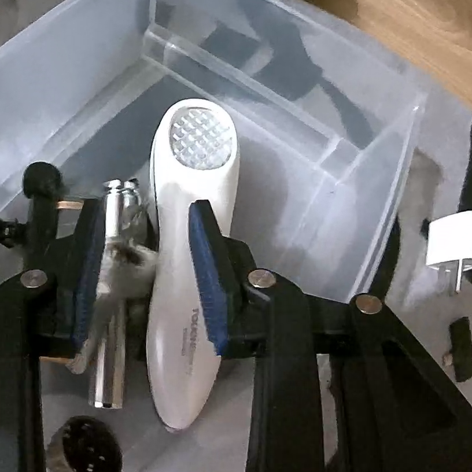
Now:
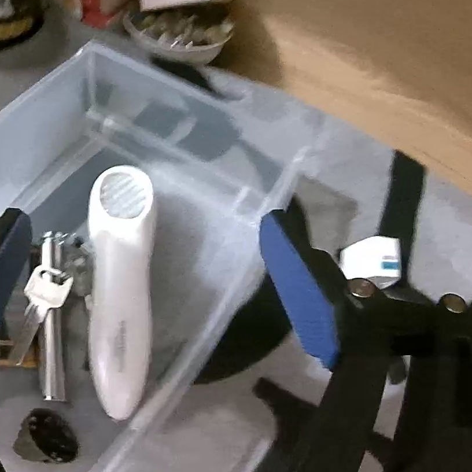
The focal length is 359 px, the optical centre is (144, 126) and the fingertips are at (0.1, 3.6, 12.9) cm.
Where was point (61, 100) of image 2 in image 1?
[114, 13]
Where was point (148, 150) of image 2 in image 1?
[220, 82]
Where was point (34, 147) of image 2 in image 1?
[78, 72]
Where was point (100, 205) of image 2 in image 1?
[170, 149]
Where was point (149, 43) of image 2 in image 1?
out of view
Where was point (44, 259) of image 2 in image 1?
[109, 219]
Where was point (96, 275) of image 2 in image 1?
[160, 238]
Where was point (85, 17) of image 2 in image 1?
out of view
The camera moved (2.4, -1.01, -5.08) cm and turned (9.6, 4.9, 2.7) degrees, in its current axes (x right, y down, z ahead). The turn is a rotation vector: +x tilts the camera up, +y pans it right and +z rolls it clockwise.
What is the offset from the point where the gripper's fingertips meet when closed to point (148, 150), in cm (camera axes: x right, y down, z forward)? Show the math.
In image 1: (220, 82)
Lens distortion: small
With the camera's turn undone = (220, 82) rotated by (-9.6, -4.9, -2.7) degrees = (187, 140)
Parallax in x = 187 - 148 = 39 px
Pixels from centre = 187 - 144 = 43 px
Depth = (focal length * move right - pixels from centre * move ahead) / parallax = (359 * 2.4 - 43 * (-5.08)) / 39 = (861.6 - (-218.44)) / 39 = 1080.04 / 39 = 27.7 cm
Right of the camera = (x - centre x) * depth / focal length = (148 - 144) * 27.7 / 359 = 0.3 cm
Down from the camera = (y - centre y) * depth / focal length = (150 - 126) * 27.7 / 359 = 1.9 cm
From the fingertips = (right, down, depth) - fingertips = (0.3, 1.9, 27.7) - (0.1, 3.6, 12.9) = (0.2, -1.7, 14.8) cm
Between the fingers? no
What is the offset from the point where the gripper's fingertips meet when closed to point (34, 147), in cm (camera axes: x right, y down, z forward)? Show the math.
In image 1: (78, 72)
Lens distortion: too large to triangulate
Estimated depth: about 23.6 cm
Right of the camera: about -7.5 cm
Down from the camera: about 1.4 cm
From the fingertips = (right, down, depth) - fingertips = (-7.5, 1.4, 23.6) - (0.1, 3.6, 12.9) = (-7.6, -2.2, 10.7) cm
Between the fingers? no
